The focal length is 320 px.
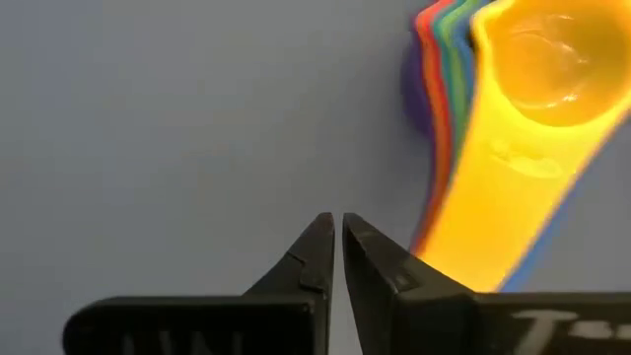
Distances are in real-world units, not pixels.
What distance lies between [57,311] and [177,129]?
0.153m

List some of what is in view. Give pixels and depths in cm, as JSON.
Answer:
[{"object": "stacked handles", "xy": [484, 197], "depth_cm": 11.9}, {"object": "yellow cup", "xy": [537, 59], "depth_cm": 11.8}]

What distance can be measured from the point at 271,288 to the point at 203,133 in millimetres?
153

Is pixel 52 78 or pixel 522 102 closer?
pixel 522 102

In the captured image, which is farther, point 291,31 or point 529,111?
point 291,31

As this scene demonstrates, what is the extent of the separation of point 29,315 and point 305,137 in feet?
0.745

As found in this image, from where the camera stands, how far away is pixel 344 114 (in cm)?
18.4

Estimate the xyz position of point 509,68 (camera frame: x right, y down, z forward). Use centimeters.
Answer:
(7.2, -4.0, 11.8)

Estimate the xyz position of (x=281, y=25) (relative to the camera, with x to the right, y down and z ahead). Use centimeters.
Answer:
(-1.9, -8.6, 18.2)

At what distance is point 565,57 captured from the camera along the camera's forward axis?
11.7 cm

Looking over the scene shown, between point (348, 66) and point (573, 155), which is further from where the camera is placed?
point (348, 66)

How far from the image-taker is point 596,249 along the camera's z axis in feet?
0.586

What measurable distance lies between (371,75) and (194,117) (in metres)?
0.107

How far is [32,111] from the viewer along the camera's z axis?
204 millimetres

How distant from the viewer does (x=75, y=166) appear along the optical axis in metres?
0.204

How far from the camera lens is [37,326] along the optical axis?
0.721ft

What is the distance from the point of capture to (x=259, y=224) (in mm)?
195

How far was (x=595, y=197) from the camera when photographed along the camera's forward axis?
176mm
